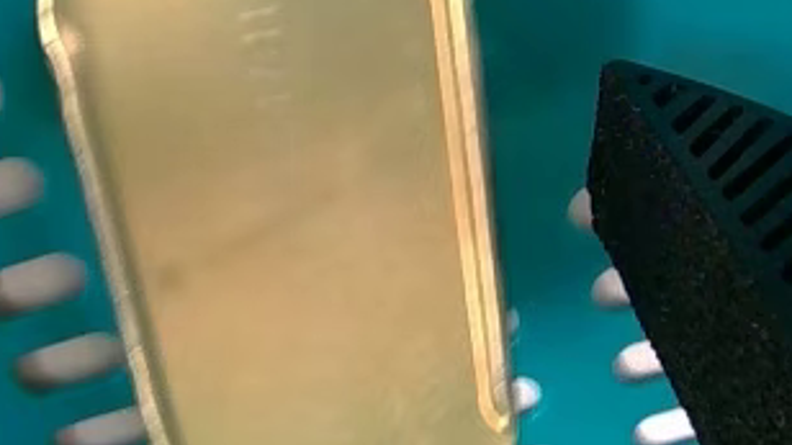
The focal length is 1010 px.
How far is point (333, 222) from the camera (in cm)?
12.4
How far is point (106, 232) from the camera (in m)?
0.13
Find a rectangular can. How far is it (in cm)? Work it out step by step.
Location: (261, 42)
Edge pixels: (88, 207), (481, 142)
Span in the image = √((481 − 88)² + (207 − 142)²) = 398 px
Actual span ≈ 4.9 cm
Depth = focal length × actual span / span in the image = 1010 × 4.9 / 398 = 12.4 cm
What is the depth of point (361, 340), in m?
0.13
